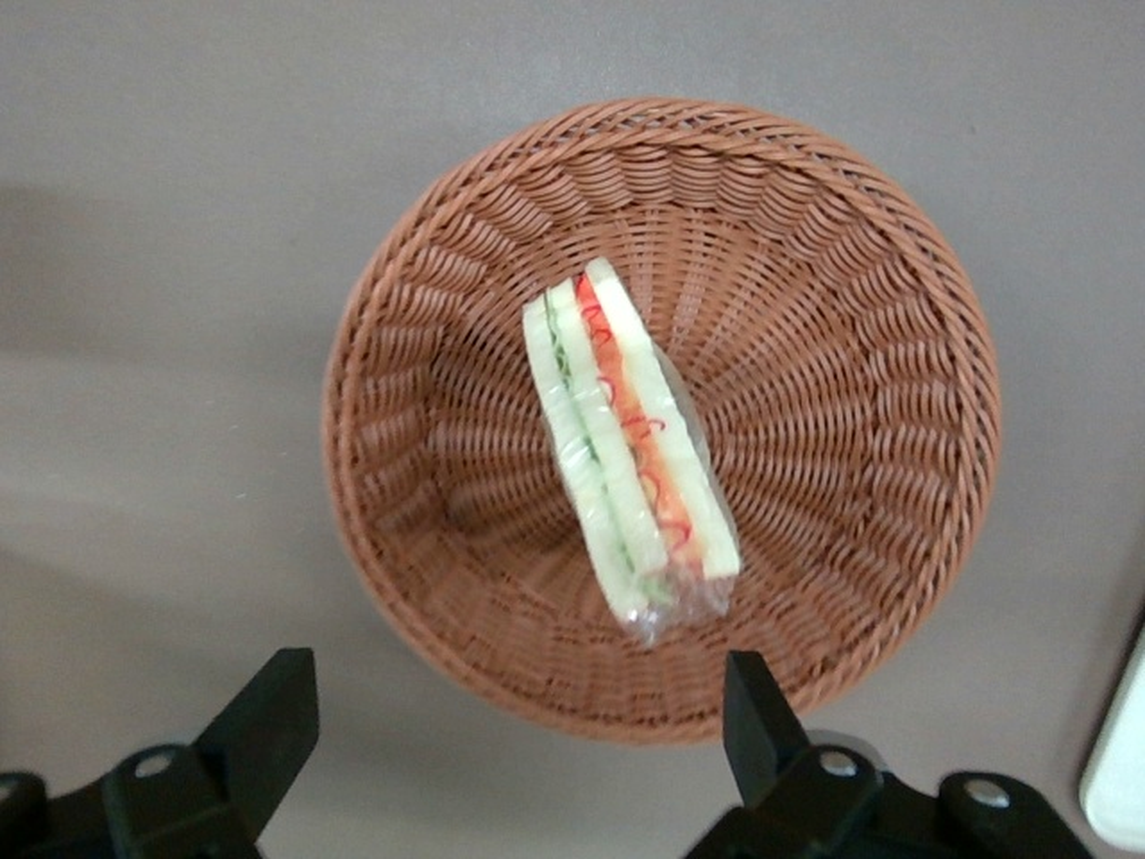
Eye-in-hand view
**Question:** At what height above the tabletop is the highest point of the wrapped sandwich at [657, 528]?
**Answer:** 0.135 metres

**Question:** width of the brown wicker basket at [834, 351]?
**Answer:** 0.287 metres

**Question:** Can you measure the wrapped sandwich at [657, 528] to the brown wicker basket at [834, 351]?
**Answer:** 0.149 metres

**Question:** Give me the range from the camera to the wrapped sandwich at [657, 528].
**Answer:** 0.240 metres

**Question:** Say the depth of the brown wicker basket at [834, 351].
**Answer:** 0.329 metres

